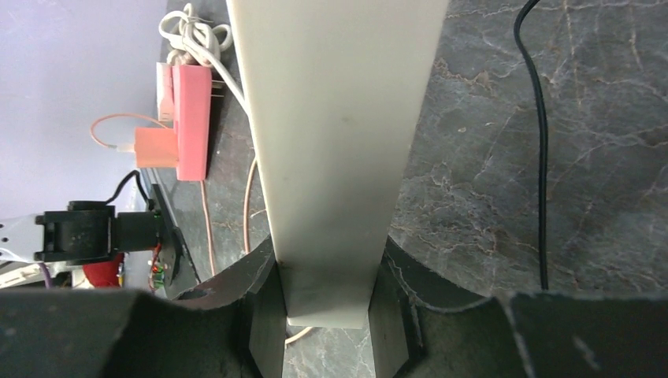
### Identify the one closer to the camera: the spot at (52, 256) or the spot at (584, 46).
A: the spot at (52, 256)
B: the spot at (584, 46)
B

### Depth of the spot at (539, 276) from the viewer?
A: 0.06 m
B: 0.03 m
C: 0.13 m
C

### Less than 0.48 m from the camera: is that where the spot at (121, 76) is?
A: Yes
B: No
B

